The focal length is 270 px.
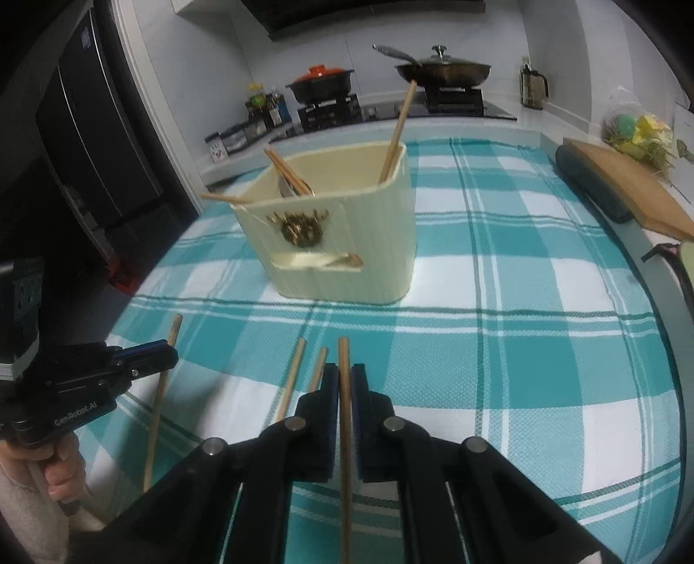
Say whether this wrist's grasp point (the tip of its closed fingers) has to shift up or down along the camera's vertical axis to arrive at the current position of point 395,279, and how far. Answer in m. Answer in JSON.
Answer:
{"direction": "up", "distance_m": 0.055}

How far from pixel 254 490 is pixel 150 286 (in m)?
0.519

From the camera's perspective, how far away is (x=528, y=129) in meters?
0.419

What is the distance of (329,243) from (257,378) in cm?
14.2

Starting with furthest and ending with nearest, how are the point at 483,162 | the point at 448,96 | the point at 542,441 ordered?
the point at 448,96 > the point at 483,162 > the point at 542,441

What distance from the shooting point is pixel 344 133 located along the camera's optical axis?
576 millimetres

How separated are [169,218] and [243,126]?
447 mm

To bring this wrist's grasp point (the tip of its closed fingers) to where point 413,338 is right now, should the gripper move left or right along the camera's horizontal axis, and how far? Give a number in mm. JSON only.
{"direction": "right", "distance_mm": 61}

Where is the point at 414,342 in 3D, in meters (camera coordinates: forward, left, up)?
(0.225, -0.063, -0.037)

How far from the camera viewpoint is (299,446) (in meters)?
0.070

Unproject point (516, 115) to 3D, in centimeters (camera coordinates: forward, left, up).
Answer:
(51.6, -51.3, 54.5)

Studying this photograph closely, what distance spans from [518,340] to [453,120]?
0.584 m

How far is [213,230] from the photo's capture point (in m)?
0.501

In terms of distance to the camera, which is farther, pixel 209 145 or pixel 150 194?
pixel 150 194

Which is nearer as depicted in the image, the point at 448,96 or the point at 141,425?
the point at 141,425

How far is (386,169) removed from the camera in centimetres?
25.4

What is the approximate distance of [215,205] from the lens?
60.4 cm

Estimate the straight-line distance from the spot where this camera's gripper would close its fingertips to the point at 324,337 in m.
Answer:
0.124

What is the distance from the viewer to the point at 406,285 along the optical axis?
256 mm

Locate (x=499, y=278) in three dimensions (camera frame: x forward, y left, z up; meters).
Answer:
(0.243, -0.163, 0.023)

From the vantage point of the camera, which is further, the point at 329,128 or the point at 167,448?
the point at 329,128

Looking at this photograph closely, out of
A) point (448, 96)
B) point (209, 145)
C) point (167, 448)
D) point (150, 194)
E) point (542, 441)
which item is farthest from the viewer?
point (150, 194)

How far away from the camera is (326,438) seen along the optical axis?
0.069m

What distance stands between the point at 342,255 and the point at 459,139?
51.3cm

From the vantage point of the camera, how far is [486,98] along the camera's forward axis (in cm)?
73.9

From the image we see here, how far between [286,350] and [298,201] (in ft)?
0.456

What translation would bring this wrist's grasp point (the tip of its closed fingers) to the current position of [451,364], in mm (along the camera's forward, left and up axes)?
(73, -88, -16)
